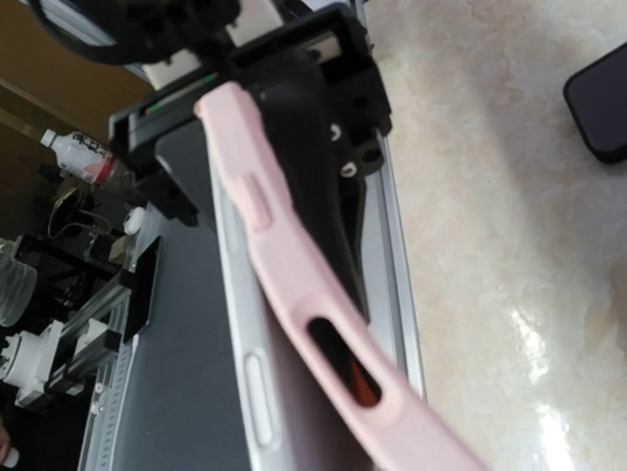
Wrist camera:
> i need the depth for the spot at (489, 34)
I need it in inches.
15.7 in
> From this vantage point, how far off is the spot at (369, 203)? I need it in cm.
41.8 cm
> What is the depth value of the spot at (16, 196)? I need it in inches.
179.0 in
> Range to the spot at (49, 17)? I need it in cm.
62.3 cm
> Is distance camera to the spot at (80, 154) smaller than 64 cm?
Nope
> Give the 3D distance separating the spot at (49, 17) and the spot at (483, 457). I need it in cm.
73.0 cm
